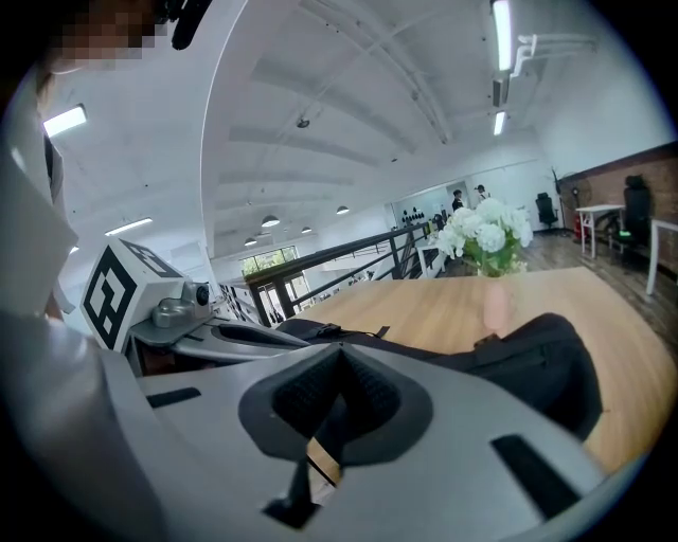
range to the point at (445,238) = 27.5 cm
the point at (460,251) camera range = 25.0 cm
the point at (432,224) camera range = 302.8 cm
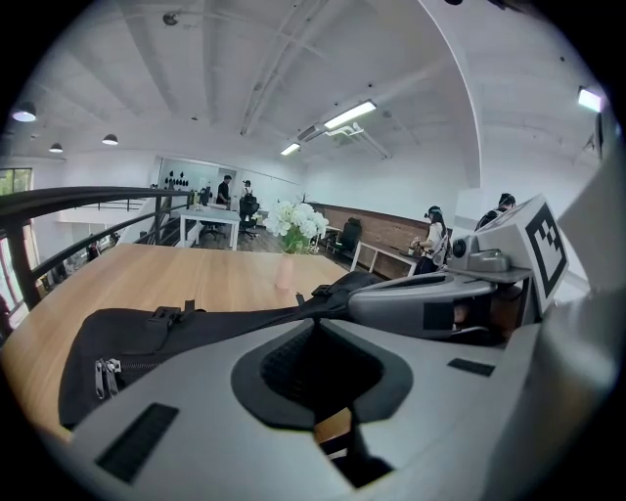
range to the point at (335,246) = 366.7 cm
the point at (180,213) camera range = 144.9 cm
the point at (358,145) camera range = 325.5 cm
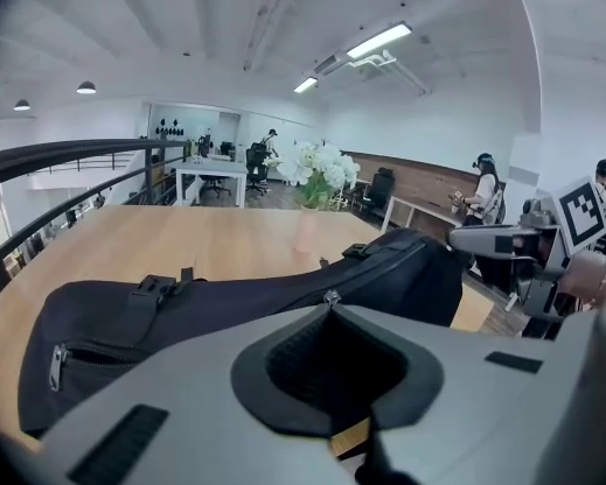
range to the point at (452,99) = 167.1 cm
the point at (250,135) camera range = 457.3 cm
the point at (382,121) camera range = 298.6 cm
